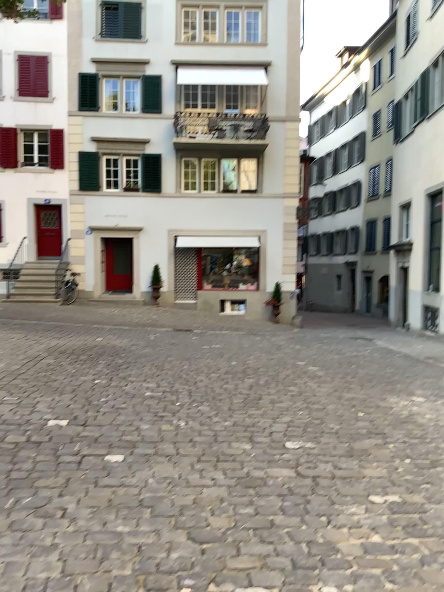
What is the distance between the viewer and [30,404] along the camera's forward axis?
4.42 m

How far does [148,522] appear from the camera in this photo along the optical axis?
2.52 m

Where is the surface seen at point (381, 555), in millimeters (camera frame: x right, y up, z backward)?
(766, -1267, -2350)

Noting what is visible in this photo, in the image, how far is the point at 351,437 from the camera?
13.2 feet

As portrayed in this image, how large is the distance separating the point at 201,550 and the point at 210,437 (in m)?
1.61

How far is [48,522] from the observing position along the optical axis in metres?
2.45

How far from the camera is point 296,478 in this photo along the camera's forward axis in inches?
126

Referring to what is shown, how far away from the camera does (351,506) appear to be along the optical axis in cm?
284

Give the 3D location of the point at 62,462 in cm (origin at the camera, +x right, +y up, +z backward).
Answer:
(-104, -113, -323)

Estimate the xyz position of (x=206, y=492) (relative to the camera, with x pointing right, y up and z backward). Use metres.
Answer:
(-0.09, -1.21, -2.93)

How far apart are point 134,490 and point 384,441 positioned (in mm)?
2095

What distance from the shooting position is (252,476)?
3205 mm

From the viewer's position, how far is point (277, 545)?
2398mm

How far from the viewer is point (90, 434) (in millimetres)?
3803
